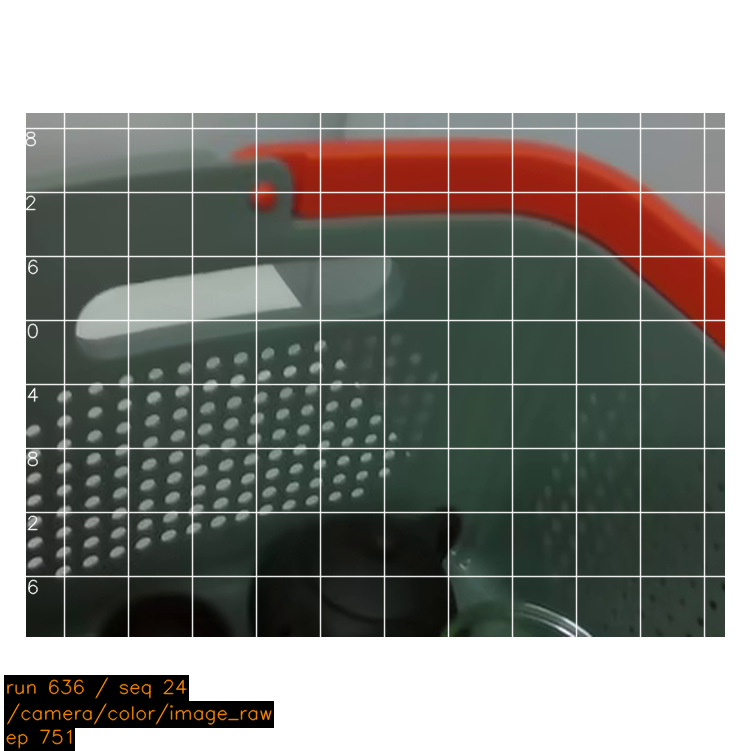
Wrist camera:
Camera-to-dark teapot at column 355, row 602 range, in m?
0.394m or so.

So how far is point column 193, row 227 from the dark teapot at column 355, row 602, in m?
~0.147m

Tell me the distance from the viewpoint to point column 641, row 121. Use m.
Estimated at 0.424m.

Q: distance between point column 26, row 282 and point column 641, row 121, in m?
Roughly 0.237m.

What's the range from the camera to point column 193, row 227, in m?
Roughly 0.330m from the viewpoint.

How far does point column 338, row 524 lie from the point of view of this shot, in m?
Somewhere near 0.427m.

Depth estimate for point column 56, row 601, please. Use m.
That's 0.398m.

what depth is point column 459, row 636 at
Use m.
0.352m.

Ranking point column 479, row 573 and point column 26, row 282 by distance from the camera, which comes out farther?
Probably point column 479, row 573.

